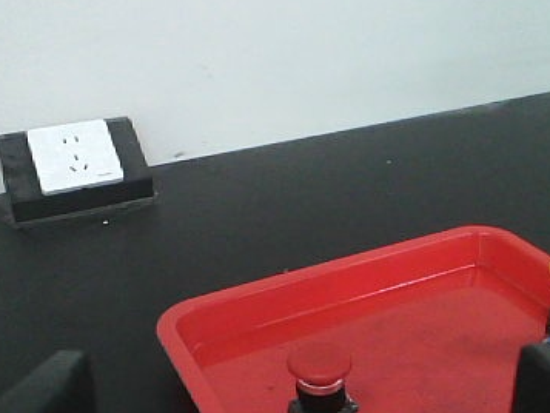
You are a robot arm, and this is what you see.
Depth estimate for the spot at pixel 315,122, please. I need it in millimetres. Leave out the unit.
1013
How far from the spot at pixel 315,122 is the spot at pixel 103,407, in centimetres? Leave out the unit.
56.7
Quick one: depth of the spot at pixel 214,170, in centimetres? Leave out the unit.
92.2
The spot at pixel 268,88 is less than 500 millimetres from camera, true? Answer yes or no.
no
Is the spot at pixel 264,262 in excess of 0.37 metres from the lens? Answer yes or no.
yes
